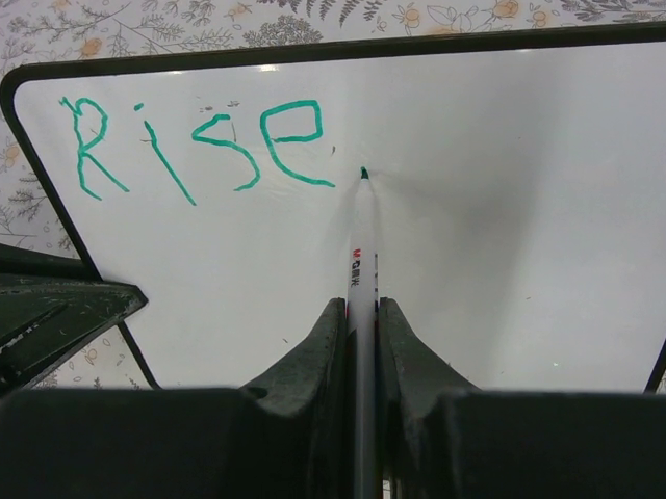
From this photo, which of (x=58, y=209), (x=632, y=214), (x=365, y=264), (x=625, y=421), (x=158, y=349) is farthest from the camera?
(x=158, y=349)

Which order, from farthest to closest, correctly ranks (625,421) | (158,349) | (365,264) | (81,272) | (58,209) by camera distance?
(158,349)
(81,272)
(58,209)
(365,264)
(625,421)

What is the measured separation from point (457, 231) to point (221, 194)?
105 mm

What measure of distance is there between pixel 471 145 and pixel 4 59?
0.481 metres

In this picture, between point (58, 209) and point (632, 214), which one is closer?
point (632, 214)

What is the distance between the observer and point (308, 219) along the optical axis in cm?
20.0

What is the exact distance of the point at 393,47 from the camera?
0.527ft

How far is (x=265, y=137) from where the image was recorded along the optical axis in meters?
0.185

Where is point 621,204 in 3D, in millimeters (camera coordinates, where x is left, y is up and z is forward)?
(-117, 18, 174)

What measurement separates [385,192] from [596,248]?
9.6 cm

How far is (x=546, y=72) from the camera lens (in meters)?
0.154

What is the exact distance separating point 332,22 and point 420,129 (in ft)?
0.819

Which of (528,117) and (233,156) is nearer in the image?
(528,117)

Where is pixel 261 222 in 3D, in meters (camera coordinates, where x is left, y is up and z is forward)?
(0.032, 0.012, 0.209)

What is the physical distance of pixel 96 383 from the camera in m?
0.351

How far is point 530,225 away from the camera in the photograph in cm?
18.6

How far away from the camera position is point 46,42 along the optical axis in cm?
44.4

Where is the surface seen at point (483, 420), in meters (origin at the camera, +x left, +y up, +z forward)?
(-0.013, -0.015, 0.038)

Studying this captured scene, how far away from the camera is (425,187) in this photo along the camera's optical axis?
185mm

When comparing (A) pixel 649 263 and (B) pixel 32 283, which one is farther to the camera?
(B) pixel 32 283

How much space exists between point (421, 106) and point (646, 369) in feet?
0.594

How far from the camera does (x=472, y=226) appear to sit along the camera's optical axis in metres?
0.191

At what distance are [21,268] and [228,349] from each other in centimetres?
11.3
